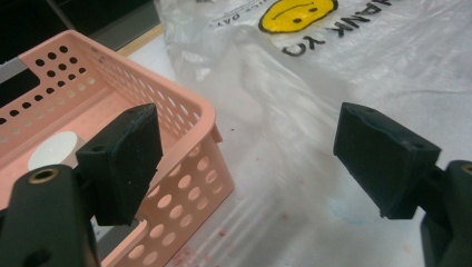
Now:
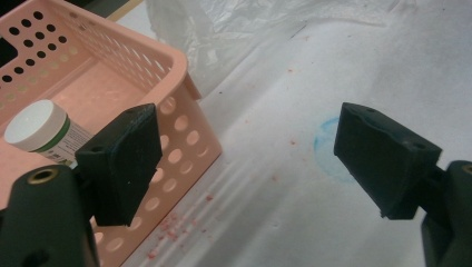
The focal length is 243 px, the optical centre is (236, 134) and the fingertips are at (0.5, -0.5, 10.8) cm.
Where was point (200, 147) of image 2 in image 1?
[216, 184]
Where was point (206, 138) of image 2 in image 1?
[222, 176]
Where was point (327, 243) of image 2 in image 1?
out of view
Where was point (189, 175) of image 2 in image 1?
[204, 210]
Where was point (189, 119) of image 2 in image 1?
[210, 160]
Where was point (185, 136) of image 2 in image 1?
[205, 175]
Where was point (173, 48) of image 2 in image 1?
[200, 97]
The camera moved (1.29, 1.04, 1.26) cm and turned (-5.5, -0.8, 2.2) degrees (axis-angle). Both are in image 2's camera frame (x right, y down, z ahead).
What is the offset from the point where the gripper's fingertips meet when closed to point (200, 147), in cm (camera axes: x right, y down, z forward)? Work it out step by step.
Match in image 1: (216, 184)
Lens distortion: small
Without the rotation = (216, 184) rotated by (5.5, 0.8, -2.2) degrees = (221, 161)
Disparity in x = 221 - 200 = 21 px
Pixels from centre = 221 - 236 = -15 px
Depth = (focal length * move right - pixels from centre * move ahead) / disparity = (243 * 1.29 - (-15) * 1.26) / 21 = (313.47 - (-18.9)) / 21 = 332.37 / 21 = 15.8 cm
Right of the camera = (x - centre x) * depth / focal length = (200 - 236) * 15.8 / 243 = -2.3 cm
Down from the camera = (y - centre y) * depth / focal length = (147 - 134) * 15.8 / 243 = 0.8 cm
From the fingertips = (right, down, depth) - fingertips = (-2.3, 0.8, 15.8) - (0.5, -0.5, 10.8) = (-2.8, 1.3, 5.0) cm
Is that point where the fingertips would close? no
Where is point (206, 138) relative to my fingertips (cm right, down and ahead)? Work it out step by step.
Match in image 1: (222, 176)
Lens distortion: small
Without the rotation = (222, 176) rotated by (5.5, 0.8, -2.2) degrees = (227, 153)
Disparity in x = 227 - 206 = 21 px
Pixels from centre = 227 - 236 = -9 px
Depth = (focal length * move right - pixels from centre * move ahead) / disparity = (243 * 1.29 - (-9) * 1.26) / 21 = (313.47 - (-11.34)) / 21 = 324.81 / 21 = 15.5 cm
Right of the camera = (x - centre x) * depth / focal length = (206 - 236) * 15.5 / 243 = -1.9 cm
Down from the camera = (y - centre y) * depth / focal length = (138 - 134) * 15.5 / 243 = 0.3 cm
From the fingertips = (right, down, depth) - fingertips = (-1.9, 0.3, 15.5) - (0.5, -0.5, 10.8) = (-2.4, 0.8, 4.7) cm
Is that point where the fingertips would close? no
